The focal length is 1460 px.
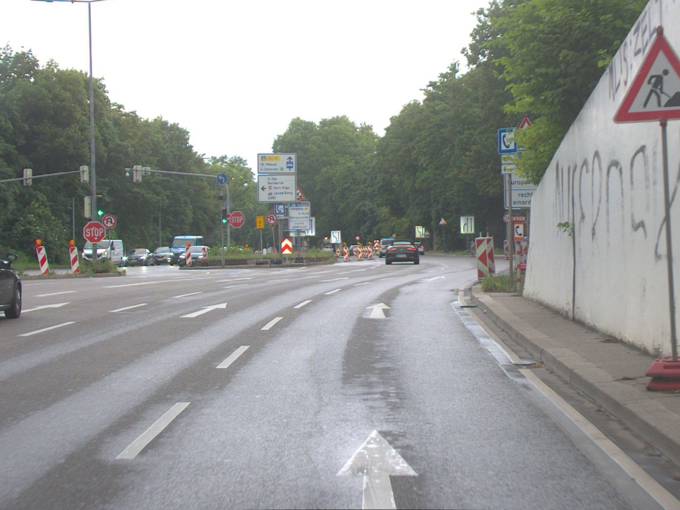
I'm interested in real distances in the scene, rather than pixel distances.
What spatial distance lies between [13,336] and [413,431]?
33.5 feet

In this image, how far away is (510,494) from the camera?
829 cm

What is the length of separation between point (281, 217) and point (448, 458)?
2480 inches

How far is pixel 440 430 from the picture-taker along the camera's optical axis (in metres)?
10.9

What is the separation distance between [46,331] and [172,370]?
19.6 feet

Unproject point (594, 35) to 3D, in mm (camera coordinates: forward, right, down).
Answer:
(19596, 3435, -2935)

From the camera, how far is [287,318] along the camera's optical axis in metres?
23.9

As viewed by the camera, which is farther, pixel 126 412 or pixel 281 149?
pixel 281 149

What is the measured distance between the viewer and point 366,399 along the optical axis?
42.2 ft

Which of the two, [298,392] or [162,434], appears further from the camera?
[298,392]

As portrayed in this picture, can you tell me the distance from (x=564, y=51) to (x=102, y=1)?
42704 mm

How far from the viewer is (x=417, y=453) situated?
9765 millimetres

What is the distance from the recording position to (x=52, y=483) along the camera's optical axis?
28.5 feet

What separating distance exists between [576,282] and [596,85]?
340 cm

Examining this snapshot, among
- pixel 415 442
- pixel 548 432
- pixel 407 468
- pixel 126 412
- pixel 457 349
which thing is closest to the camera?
pixel 407 468

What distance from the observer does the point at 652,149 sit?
15.6 metres

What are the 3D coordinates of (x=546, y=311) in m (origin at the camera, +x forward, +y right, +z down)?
(23.37, 3.32, 0.90)

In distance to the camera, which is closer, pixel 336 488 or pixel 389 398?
pixel 336 488

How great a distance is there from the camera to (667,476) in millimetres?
8772

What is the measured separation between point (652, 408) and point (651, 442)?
806mm

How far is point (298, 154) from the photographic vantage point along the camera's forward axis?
78.9 m

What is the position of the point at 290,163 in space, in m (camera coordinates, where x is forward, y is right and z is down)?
(78.82, -2.71, -4.93)

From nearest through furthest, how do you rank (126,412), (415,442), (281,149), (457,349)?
(415,442) < (126,412) < (457,349) < (281,149)
